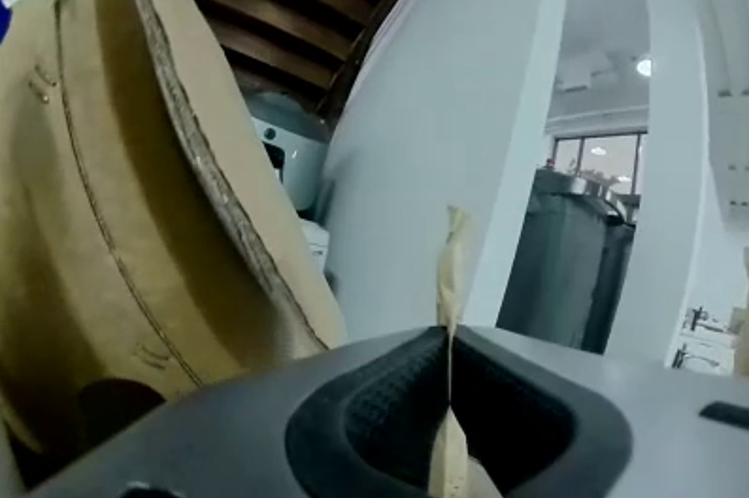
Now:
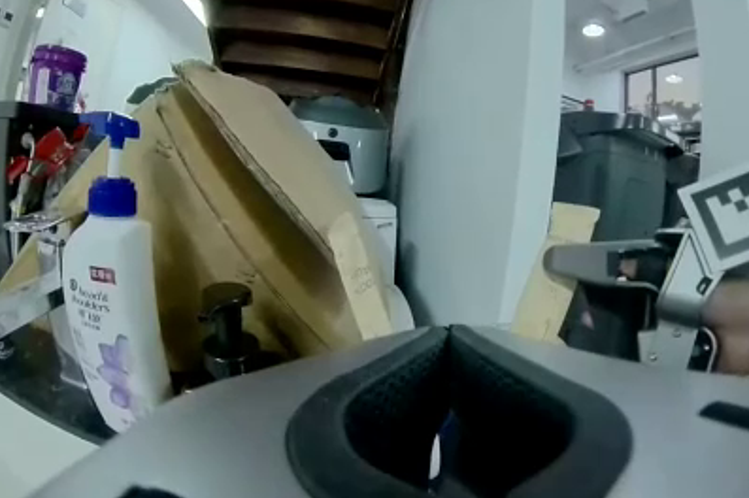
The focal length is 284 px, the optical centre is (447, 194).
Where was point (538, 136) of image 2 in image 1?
[512, 188]
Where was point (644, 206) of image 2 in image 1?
[585, 268]
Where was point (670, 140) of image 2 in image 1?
[616, 209]
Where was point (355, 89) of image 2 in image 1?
[300, 93]
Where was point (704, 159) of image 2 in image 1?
[638, 230]
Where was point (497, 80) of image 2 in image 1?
[473, 120]
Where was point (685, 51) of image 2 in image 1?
[618, 129]
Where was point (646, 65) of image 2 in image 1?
[577, 134]
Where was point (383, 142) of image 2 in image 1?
[321, 157]
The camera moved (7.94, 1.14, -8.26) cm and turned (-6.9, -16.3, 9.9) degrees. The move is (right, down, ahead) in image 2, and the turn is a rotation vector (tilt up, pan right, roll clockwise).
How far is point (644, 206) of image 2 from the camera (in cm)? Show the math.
Same point in image 1: (585, 268)
Lens distortion: too large to triangulate
Estimated depth ≈ 78.1 cm
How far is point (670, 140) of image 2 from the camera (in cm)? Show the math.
Same point in image 1: (616, 209)
Lens distortion: too large to triangulate
Estimated depth ≈ 72.6 cm
